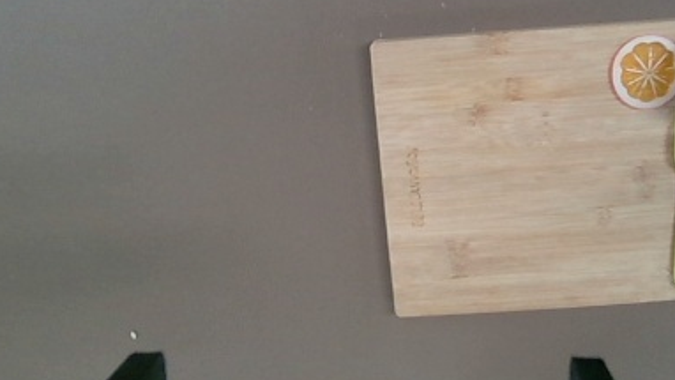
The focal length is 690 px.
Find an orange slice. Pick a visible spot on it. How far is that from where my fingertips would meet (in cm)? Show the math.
Where the fingertips would meet: pixel (374, 373), depth ≈ 16.4 cm
Orange slice: pixel (649, 64), depth ≈ 53.0 cm
Forward = object depth − fingertip depth = 53.0 − 16.4 = 36.6 cm
Right of the fingertips ≈ 18.9 cm
Down from the fingertips ≈ -10.7 cm
Straight-line distance = √(forward² + right² + down²) = √(36.6² + 18.9² + (-10.7)²) = 42.6 cm
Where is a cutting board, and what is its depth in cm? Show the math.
Location: (530, 188)
Opposite edges: (582, 27), (600, 304)
Size in the image = √((600 − 582)² + (304 − 27)²) = 278 px
Physical size ≈ 23.8 cm
Depth = focal length × physical size ÷ size in the image = 690 × 23.8 ÷ 278 = 59.1 cm
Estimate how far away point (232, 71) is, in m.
0.555
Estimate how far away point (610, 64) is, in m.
0.534
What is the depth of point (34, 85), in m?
0.561
